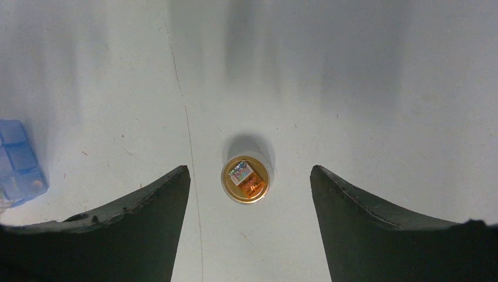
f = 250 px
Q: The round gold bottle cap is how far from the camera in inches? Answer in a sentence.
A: The scene depth at the round gold bottle cap is 7.5 in.
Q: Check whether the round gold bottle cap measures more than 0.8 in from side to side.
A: Yes
